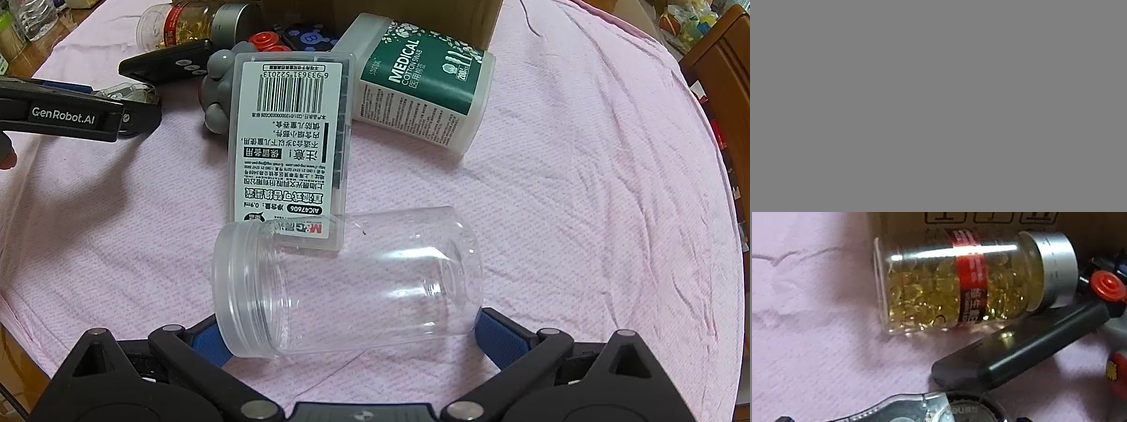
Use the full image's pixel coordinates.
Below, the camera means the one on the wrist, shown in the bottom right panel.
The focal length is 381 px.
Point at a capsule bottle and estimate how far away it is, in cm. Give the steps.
Position in the image: (976, 282)
Endpoints: (971, 229), (983, 322)
Size in pixels = √((983 − 971)² + (322 − 229)²) = 94 px
Real size ≈ 4.1 cm
Depth = focal length × real size ÷ size in pixels = 381 × 4.1 ÷ 94 = 16.6 cm
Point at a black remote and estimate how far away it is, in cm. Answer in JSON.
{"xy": [1017, 348], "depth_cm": 12.5}
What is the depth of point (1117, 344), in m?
0.142
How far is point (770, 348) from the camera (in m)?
0.176
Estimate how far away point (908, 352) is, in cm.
17.6
